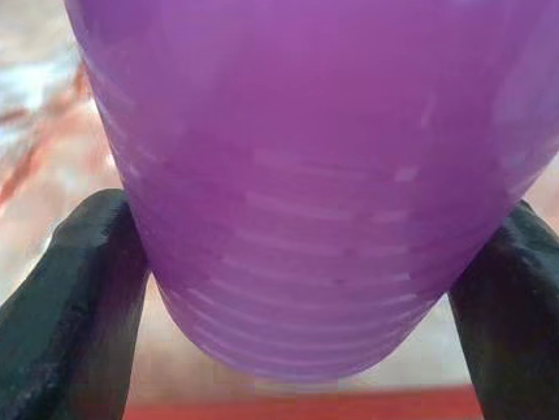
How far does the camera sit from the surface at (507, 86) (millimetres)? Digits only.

54

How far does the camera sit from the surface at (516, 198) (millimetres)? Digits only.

71

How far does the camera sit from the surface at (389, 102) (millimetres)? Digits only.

53

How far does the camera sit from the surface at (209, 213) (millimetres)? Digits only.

62

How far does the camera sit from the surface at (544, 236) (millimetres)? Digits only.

77

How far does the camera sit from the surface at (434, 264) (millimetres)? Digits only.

72

